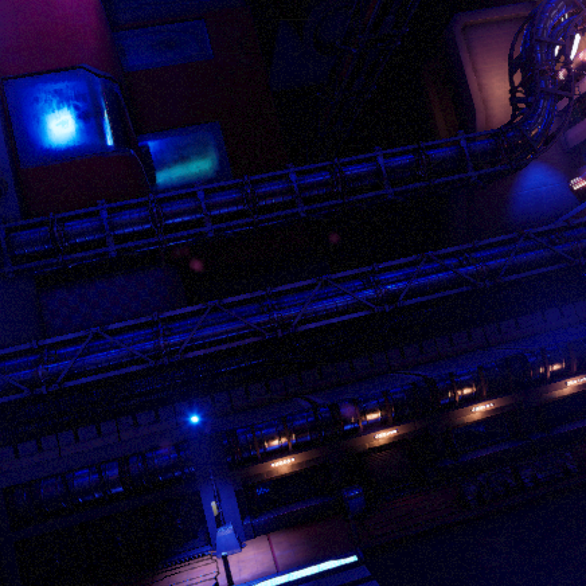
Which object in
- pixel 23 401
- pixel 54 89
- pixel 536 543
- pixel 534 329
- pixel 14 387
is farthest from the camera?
pixel 54 89

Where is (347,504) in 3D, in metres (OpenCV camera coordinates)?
(2.33, 9.29, 18.29)

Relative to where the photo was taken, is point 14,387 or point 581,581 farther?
point 14,387

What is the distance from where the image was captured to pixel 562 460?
60.3 ft

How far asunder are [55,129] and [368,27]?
59.7 feet

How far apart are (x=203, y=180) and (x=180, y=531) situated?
24534 millimetres

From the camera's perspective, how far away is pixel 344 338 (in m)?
20.8

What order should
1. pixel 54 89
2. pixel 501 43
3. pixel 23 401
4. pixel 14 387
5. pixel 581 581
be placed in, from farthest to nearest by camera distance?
pixel 501 43, pixel 54 89, pixel 23 401, pixel 14 387, pixel 581 581

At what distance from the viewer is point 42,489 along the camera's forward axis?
17386mm

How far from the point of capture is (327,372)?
20201mm

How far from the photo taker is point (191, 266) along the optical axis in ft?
104

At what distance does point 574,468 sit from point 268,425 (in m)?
12.8

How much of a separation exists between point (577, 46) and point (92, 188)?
35708 millimetres

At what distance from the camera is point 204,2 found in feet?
118

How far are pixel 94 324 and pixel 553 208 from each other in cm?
3333

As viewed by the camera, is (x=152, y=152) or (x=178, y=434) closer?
(x=178, y=434)

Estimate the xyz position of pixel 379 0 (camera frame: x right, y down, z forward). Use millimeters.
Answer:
(4231, -14565, 23358)

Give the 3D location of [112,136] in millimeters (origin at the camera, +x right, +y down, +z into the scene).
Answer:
(-10488, -8911, 24880)

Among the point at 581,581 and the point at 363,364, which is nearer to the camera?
the point at 581,581

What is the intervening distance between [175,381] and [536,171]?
103 ft

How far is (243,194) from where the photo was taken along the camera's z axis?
23.0 metres

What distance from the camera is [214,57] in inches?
1378

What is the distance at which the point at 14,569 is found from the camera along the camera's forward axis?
53.5 feet
